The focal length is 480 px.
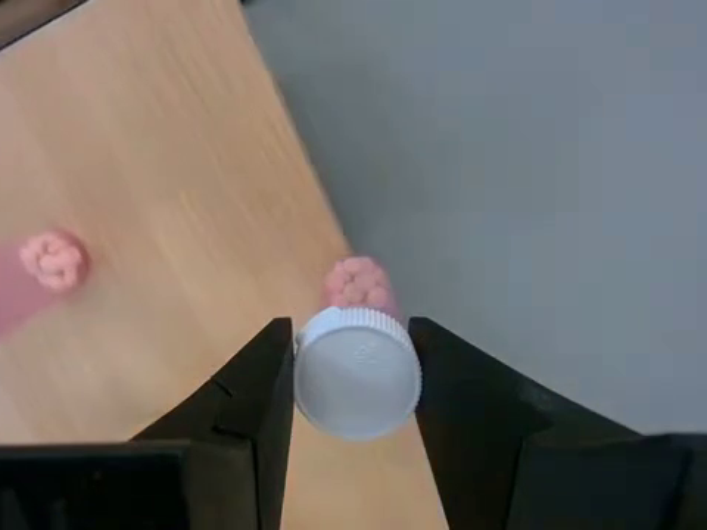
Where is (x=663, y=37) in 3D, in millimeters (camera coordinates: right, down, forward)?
(113, -83, 183)

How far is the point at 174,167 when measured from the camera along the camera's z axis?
14.8cm

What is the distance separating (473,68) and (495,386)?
0.482ft

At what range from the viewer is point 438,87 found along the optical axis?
187 millimetres

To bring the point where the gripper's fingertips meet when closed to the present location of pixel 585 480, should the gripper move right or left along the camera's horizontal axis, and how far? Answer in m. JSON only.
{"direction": "right", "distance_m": 0.021}

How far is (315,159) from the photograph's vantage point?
7.62 inches

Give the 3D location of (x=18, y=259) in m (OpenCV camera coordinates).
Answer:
(-0.111, -0.002, 0.150)

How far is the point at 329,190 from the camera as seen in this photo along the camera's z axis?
0.197 m

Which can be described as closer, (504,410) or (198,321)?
(504,410)

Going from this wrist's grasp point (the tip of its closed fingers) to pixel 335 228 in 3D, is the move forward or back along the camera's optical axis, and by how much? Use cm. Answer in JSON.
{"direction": "forward", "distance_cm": 4.6}

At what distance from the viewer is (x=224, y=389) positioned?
0.071 meters

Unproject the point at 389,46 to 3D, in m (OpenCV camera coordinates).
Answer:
(0.013, -0.083, 0.182)

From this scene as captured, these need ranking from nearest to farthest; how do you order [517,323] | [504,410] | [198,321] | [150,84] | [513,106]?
[504,410], [150,84], [198,321], [513,106], [517,323]

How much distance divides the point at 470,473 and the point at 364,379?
0.085 feet

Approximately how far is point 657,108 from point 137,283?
0.665 ft

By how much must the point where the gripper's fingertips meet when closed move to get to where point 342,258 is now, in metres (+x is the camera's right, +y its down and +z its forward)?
(-0.006, -0.021, 0.046)

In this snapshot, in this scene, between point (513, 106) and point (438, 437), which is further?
point (513, 106)

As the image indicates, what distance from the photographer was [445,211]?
7.87 inches

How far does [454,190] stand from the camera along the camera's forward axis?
0.198m

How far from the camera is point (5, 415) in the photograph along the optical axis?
0.173 metres

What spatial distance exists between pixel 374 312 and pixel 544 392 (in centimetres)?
3.5

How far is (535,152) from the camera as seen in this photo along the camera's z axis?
0.194 metres

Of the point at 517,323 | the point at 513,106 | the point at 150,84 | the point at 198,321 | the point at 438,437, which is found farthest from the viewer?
the point at 517,323

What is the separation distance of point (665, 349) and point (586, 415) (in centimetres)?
18.5

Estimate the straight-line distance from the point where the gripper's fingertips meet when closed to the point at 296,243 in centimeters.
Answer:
5.7

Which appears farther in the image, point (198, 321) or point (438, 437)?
point (198, 321)

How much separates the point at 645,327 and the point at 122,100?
22.3 cm
